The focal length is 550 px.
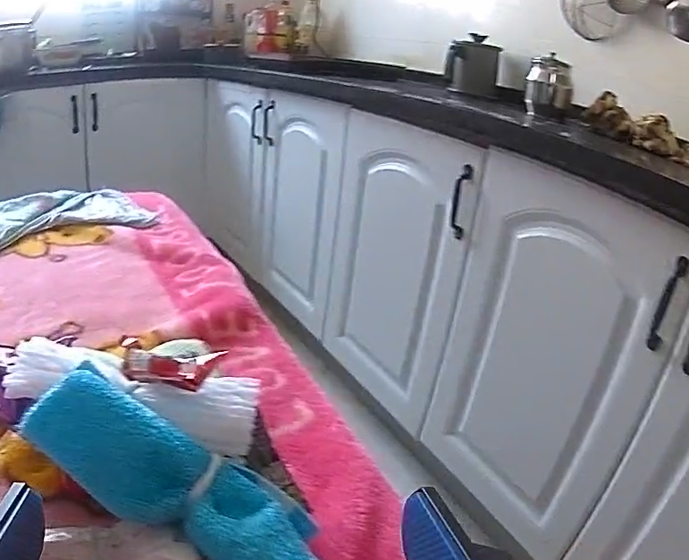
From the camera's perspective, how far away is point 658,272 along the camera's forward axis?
620 millimetres

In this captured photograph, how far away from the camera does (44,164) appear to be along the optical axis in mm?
1531

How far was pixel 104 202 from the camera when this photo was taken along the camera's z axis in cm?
75.8

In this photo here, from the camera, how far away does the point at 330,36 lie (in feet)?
6.84

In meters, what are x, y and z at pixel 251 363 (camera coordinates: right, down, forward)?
(-0.073, 0.066, 0.423)

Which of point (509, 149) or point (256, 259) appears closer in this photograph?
point (509, 149)

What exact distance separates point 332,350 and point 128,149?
976 millimetres

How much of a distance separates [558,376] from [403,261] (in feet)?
1.31

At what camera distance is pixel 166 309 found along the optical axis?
19.05 inches

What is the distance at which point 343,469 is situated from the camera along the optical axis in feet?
1.05

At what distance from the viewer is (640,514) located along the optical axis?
643 mm

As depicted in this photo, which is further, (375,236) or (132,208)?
(375,236)

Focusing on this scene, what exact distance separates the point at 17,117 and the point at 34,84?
0.390ft

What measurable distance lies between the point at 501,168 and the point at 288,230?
2.448 ft

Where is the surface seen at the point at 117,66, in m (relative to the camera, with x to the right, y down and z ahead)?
(-0.705, -0.730, 1.605)

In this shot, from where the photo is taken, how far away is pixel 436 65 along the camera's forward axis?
164.5 centimetres

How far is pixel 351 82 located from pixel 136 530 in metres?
1.12

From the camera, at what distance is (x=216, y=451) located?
26.1 cm

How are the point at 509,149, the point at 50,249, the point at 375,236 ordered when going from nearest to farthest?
the point at 50,249 < the point at 509,149 < the point at 375,236

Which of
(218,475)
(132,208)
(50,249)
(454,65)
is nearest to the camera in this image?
(218,475)

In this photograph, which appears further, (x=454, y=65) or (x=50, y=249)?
(x=454, y=65)

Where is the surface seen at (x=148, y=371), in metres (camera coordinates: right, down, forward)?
(-0.102, 0.048, 0.271)

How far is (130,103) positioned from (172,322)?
4.783 ft
